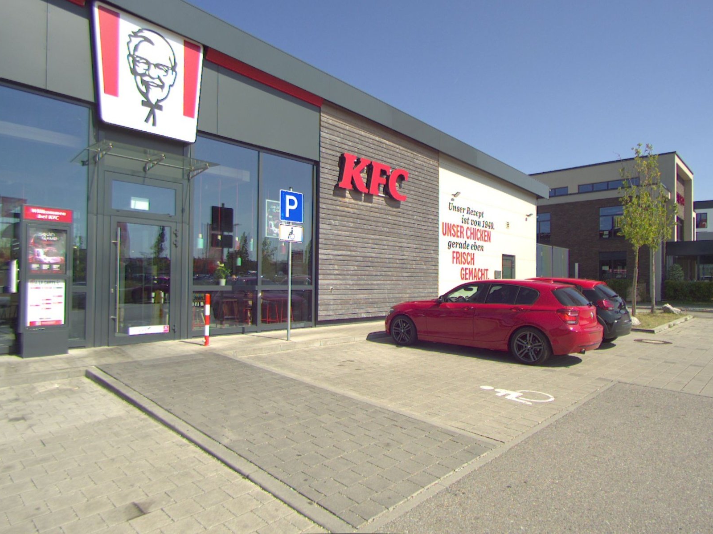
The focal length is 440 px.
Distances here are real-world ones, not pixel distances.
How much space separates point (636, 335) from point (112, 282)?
12.0 m

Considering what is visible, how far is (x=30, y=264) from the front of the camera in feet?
21.9

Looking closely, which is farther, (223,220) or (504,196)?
(504,196)

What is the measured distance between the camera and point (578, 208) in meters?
30.3

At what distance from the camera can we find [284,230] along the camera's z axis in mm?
8992

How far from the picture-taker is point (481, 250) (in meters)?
17.6

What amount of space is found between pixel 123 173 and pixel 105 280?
1.90 m

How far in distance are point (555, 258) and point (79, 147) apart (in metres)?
22.2

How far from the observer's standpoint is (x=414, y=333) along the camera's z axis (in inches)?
359

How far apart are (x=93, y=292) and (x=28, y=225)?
1.45 meters

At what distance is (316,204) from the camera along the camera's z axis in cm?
1124

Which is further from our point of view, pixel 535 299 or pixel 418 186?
pixel 418 186

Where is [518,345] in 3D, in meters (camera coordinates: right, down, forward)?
(2.80, 1.30, 7.57)

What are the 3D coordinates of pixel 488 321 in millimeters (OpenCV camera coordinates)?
(2401, 949, 7985)

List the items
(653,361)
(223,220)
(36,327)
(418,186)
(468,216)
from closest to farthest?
(36,327)
(653,361)
(223,220)
(418,186)
(468,216)

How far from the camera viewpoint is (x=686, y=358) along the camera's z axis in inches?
323

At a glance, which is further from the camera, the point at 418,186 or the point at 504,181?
the point at 504,181

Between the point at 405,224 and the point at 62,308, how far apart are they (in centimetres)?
954

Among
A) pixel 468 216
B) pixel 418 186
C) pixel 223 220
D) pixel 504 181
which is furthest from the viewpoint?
pixel 504 181

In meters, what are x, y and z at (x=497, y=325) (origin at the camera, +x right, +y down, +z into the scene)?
(2.52, 1.02, 7.86)

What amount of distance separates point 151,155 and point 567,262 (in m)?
23.1

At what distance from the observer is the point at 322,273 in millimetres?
11295

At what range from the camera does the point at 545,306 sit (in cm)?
740
